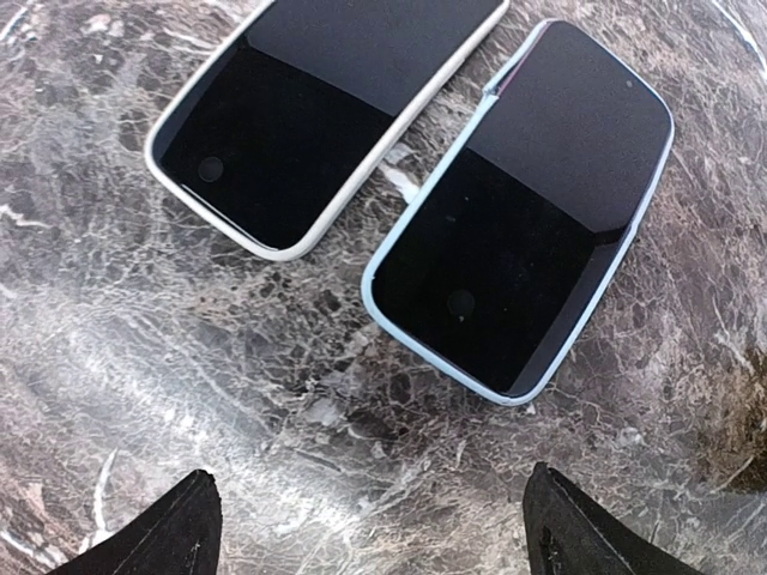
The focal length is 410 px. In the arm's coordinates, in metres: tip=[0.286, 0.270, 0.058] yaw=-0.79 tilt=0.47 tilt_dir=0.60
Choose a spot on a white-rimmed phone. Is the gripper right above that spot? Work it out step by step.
White-rimmed phone: pixel (291, 114)
Spot straight below the gripper: (362, 436)
Offset right in the image ≈ -0.024 m
Offset up in the image ≈ 0.112 m
Image right, in the arm's axes = (cos(yaw), sin(yaw)) = (cos(-0.79), sin(-0.79)) = (0.704, -0.710)
Image up, in the arm's axes = (-sin(yaw), cos(yaw)) = (0.710, 0.704)
Move = offset right * image right + offset up * image up = -0.024 * (0.704, -0.710) + 0.112 * (0.710, 0.704) = (0.063, 0.096) m
New position = tip + move = (0.286, 0.270) + (0.063, 0.096) = (0.349, 0.366) m
Distance to move = sqrt(0.063^2 + 0.096^2) = 0.115 m
Lined up (within 0.02 m)? 0.115 >= 0.02, so no
